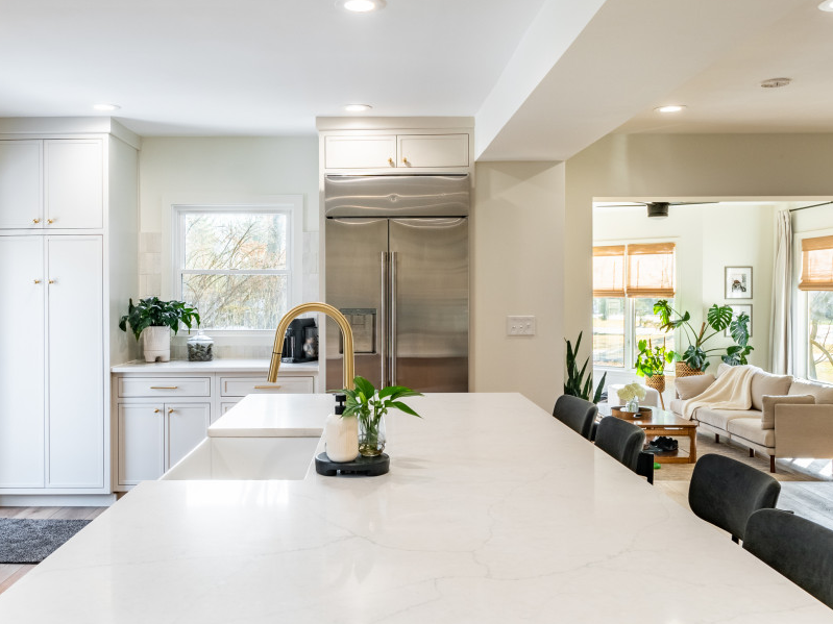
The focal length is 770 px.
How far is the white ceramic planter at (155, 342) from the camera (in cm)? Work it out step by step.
Edges: (153, 325), (153, 362)
Real span ≈ 24.3 cm
Span in pixels = 362 − 325 = 37 px
Distance from the camera = focal length × real span / span in pixels = 770 × 24.3 / 37 = 505.7 cm
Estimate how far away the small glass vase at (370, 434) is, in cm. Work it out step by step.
Edges: (371, 421), (371, 457)
Real span ≈ 8.7 cm
Span in pixels = 457 − 421 = 36 px
Distance from the camera = focal length × real span / span in pixels = 770 × 8.7 / 36 = 186.1 cm
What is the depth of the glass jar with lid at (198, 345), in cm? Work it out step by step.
Edges: (200, 329), (200, 361)
Real span ≈ 22.0 cm
Span in pixels = 361 − 329 = 32 px
Distance from the camera = focal length × real span / span in pixels = 770 × 22.0 / 32 = 529.4 cm
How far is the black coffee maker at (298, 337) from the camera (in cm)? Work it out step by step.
Edges: (299, 317), (299, 362)
Real span ≈ 29.8 cm
Span in pixels = 362 − 317 = 45 px
Distance from the camera = focal length × real span / span in pixels = 770 × 29.8 / 45 = 509.9 cm
